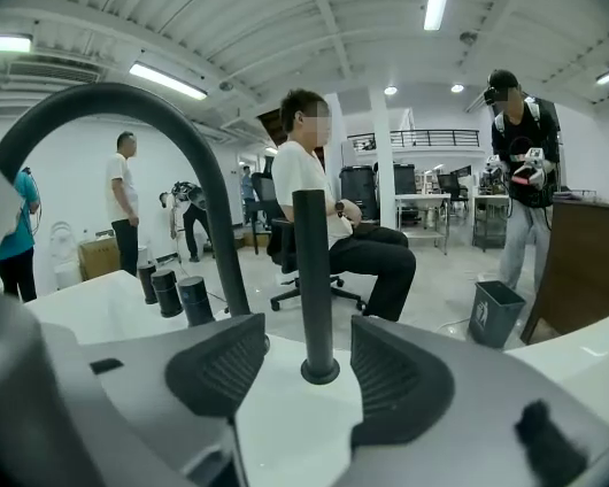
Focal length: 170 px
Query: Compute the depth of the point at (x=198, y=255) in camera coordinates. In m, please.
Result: Close to 2.94 m.
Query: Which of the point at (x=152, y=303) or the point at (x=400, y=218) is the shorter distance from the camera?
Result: the point at (x=152, y=303)
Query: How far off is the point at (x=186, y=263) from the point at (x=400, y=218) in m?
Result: roughly 3.45 m
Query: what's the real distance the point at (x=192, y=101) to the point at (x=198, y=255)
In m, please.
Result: I get 2.94 m.
